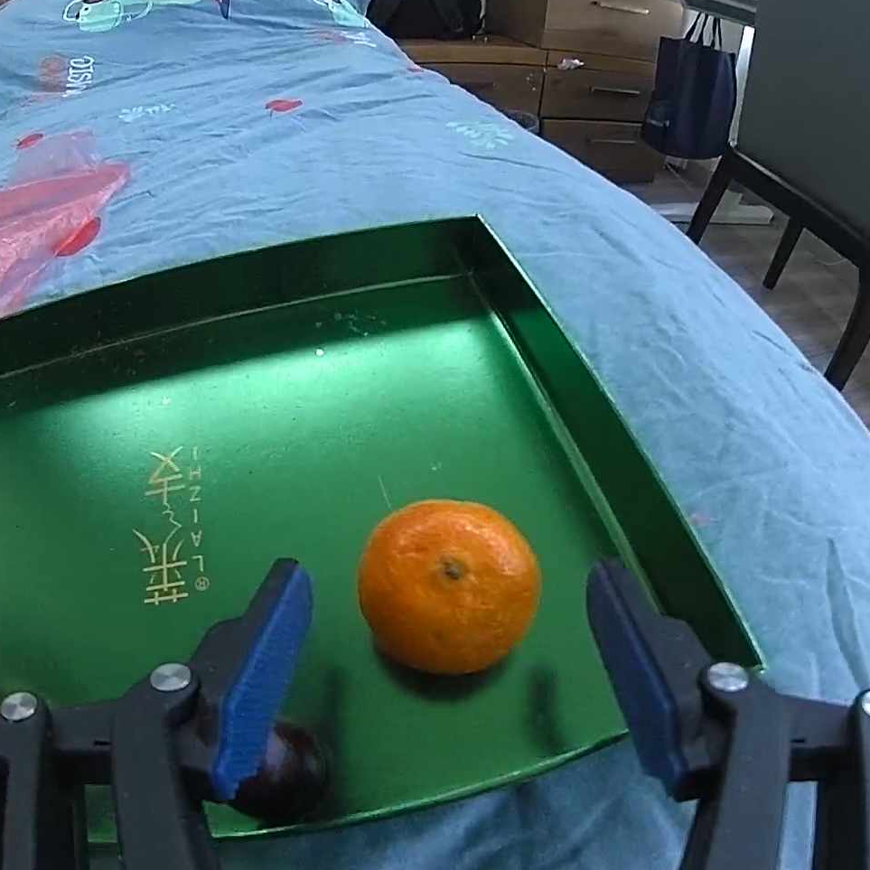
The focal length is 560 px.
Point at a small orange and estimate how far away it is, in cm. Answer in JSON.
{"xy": [446, 573], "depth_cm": 12.4}
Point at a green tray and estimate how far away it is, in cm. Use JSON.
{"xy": [291, 393], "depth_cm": 21.0}
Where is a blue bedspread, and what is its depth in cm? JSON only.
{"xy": [256, 112], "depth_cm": 49.6}
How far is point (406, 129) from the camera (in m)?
0.45
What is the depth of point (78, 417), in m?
0.20
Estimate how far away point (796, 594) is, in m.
0.15
